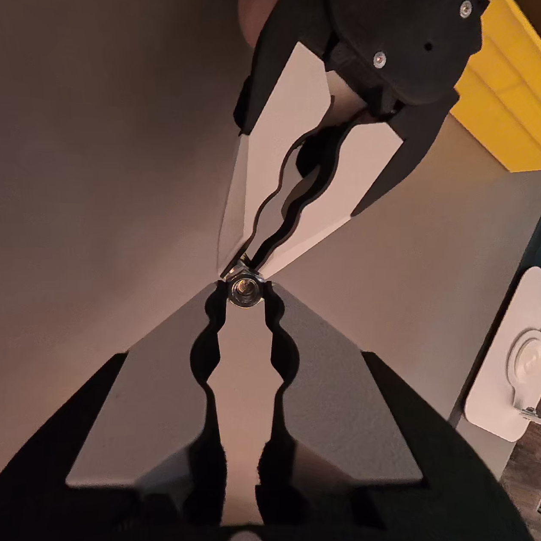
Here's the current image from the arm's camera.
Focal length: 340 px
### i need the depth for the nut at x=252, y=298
15 cm

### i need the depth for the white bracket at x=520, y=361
48 cm

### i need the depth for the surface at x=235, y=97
28 cm

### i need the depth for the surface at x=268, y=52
15 cm

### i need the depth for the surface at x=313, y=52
16 cm

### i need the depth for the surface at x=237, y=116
18 cm

